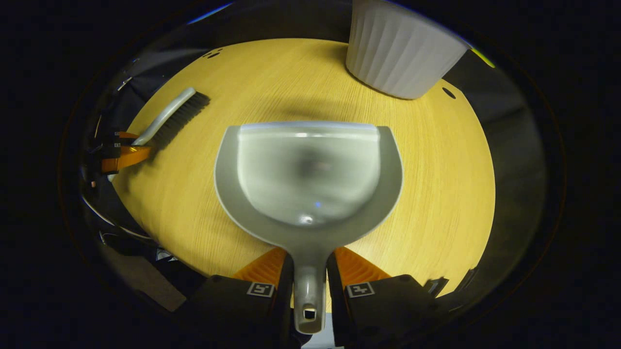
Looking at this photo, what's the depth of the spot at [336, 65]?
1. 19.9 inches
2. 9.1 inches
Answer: 2. 9.1 inches
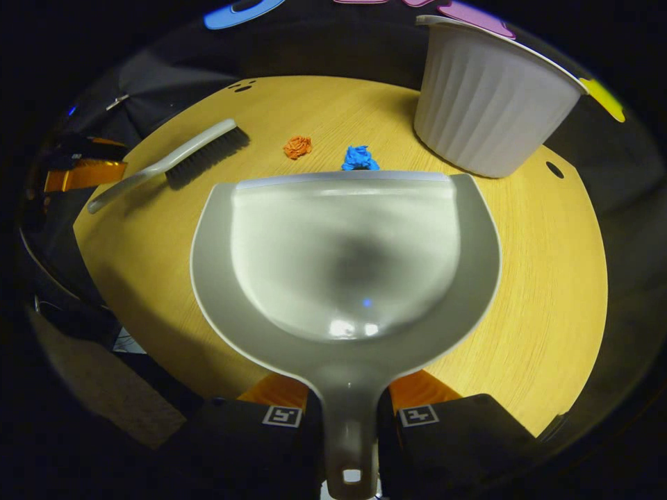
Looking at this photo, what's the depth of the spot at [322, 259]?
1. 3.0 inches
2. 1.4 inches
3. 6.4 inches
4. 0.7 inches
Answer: 3. 6.4 inches
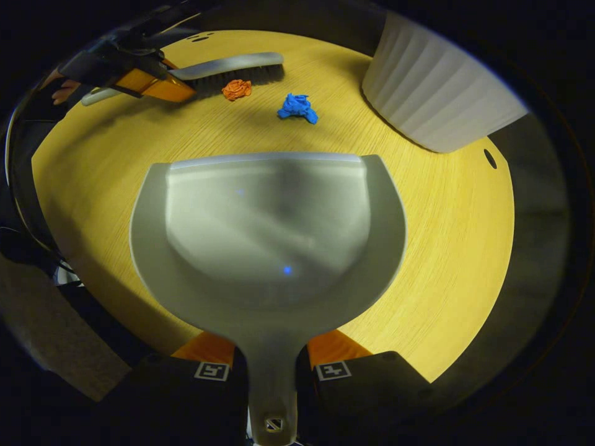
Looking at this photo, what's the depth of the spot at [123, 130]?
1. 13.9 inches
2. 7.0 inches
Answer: 2. 7.0 inches
